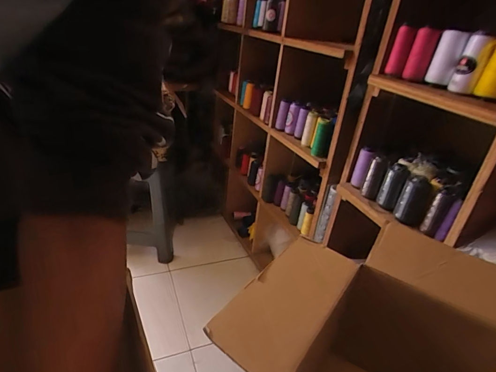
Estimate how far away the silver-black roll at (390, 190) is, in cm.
76.1
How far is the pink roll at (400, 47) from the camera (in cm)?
69.8
